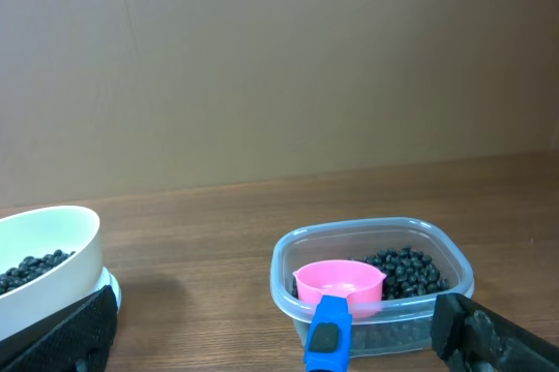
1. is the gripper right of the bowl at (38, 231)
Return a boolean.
true
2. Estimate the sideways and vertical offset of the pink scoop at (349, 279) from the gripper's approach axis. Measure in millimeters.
right by 64mm / down by 140mm
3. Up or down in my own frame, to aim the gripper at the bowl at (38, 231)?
down
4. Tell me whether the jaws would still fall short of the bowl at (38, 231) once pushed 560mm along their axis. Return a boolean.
false
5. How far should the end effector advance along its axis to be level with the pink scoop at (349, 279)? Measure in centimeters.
17.8cm
